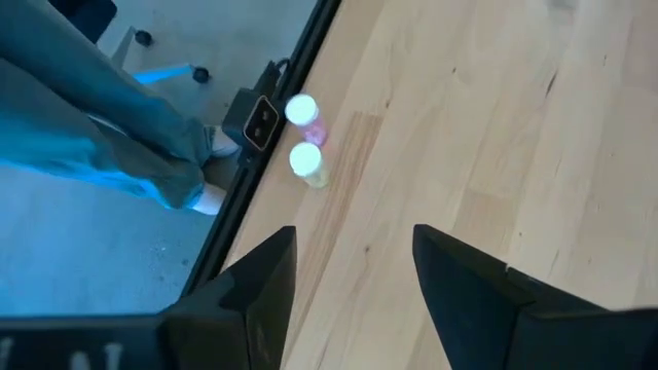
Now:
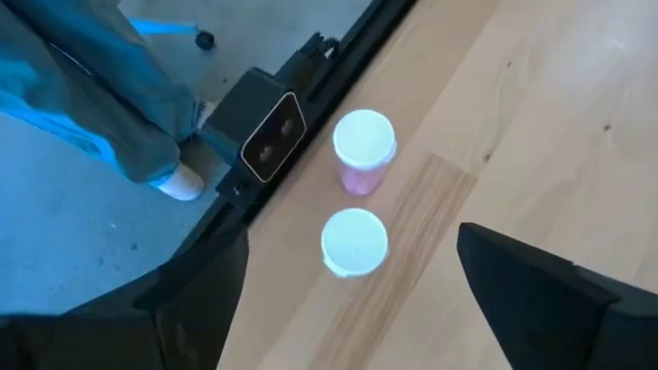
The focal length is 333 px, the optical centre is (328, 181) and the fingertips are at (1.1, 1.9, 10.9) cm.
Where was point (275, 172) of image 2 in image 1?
[267, 143]
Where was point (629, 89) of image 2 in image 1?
[465, 43]
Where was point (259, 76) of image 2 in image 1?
[245, 92]
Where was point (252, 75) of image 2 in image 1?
[241, 92]
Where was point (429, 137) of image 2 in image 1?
[352, 101]
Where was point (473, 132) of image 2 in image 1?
[377, 91]
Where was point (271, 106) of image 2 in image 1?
[255, 106]
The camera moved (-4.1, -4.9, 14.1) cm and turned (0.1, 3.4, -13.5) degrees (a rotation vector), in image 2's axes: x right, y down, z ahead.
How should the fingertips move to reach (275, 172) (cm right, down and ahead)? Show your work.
Same point in image 1: (267, 143)
Lens distortion: small
Without the rotation = (267, 143) rotated by (-0.1, -3.4, 13.5) degrees = (257, 127)
Shift in y = 127 - 172 = -45 px
Pixels from centre = 127 - 181 = -54 px
Depth = (focal length · move down - pixels from centre · move ahead) / shift = (333 · (-4.9) - (-54) · 14.1) / (-45) = (-1631.7 - (-761.4)) / (-45) = -870.3 / (-45) = 19.3 cm
Right of the camera = (x - centre x) · depth / focal length = (275 - 328) · 19.3 / 333 = -3.1 cm
Down from the camera = (y - centre y) · depth / focal length = (172 - 181) · 19.3 / 333 = -0.5 cm
From the fingertips = (right, down, depth) - fingertips = (-3.1, -0.5, 19.3) - (1.1, 1.9, 10.9) = (-4.2, -2.4, 8.4) cm
Between the fingers? no
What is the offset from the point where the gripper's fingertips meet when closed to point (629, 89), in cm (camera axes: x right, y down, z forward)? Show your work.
Same point in image 1: (465, 43)
Lens distortion: small
Without the rotation = (465, 43) rotated by (-0.1, -3.4, 13.5) degrees = (470, 80)
Shift in x = 470 - 629 = -159 px
Pixels from centre = 470 - 328 = 142 px
Depth = (focal length · move right - pixels from centre · move ahead) / shift = (333 · (-4.1) - 142 · 14.1) / (-159) = (-1365.3 - 2002.2) / (-159) = -3367.5 / (-159) = 21.2 cm
Right of the camera ≈ 19.5 cm
Down from the camera ≈ -5.9 cm
From the fingertips = (right, down, depth) - fingertips = (19.5, -5.9, 21.2) - (1.1, 1.9, 10.9) = (18.4, -7.8, 10.3) cm
Between the fingers? no
